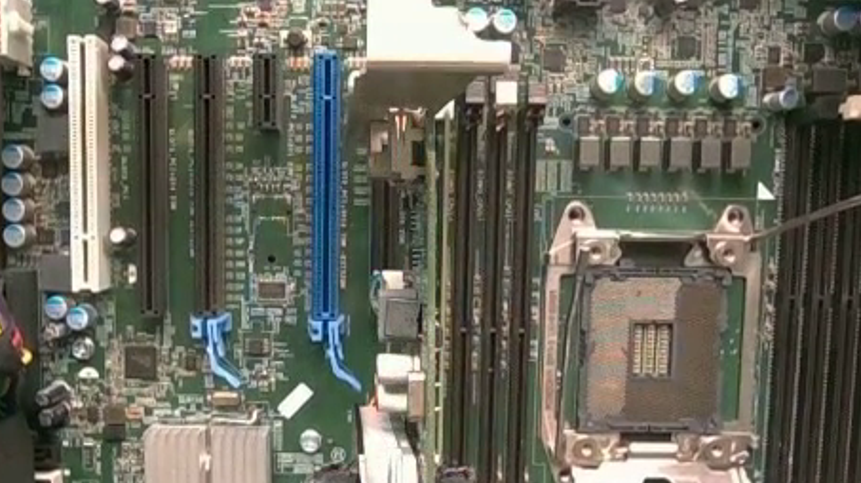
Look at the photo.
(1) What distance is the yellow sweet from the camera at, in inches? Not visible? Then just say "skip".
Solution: skip
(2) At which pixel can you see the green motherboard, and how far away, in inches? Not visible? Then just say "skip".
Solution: [217, 0], 10.2 inches
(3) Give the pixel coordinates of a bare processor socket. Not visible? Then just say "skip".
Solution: [654, 345]
